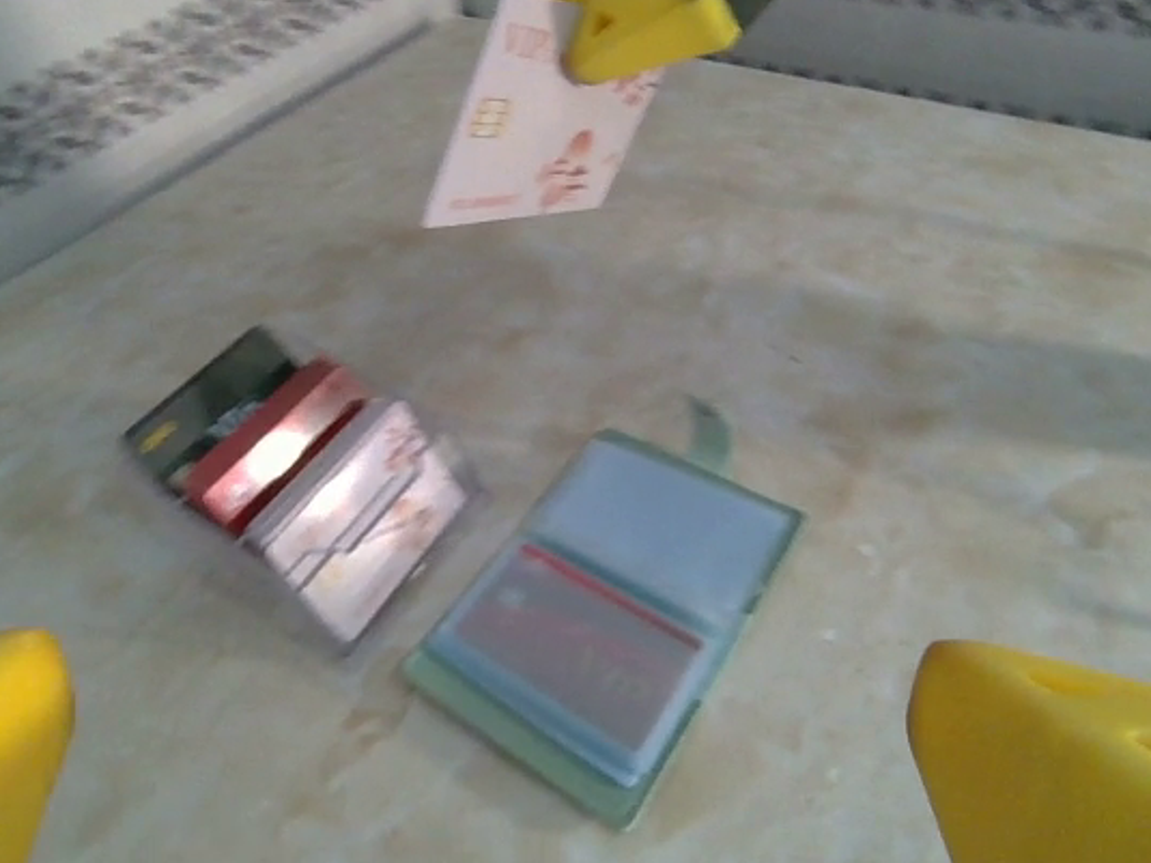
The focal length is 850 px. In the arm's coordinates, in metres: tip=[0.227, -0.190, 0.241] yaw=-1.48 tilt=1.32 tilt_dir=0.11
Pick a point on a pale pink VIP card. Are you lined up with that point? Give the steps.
Pale pink VIP card: at (543, 138)
Spot straight below the gripper: below the picture
Error right in the picture ≈ 0.012 m
Error up in the picture ≈ 0.145 m
Picture right, in the arm's axes = (cos(yaw), sin(yaw)) = (cos(-1.48), sin(-1.48)) = (0.091, -0.996)
Picture up, in the arm's axes = (-sin(yaw), cos(yaw)) = (0.996, 0.091)
Move = error right * picture right + error up * picture up = 0.012 * (0.091, -0.996) + 0.145 * (0.996, 0.091) = (0.146, 0.001) m
Target = tip + move = (0.227, -0.190) + (0.146, 0.001) = (0.373, -0.189) m
Distance to move = sqrt(0.146^2 + 0.001^2) = 0.146 m
Lined up (within 0.02 m)? 0.146 >= 0.02, so no
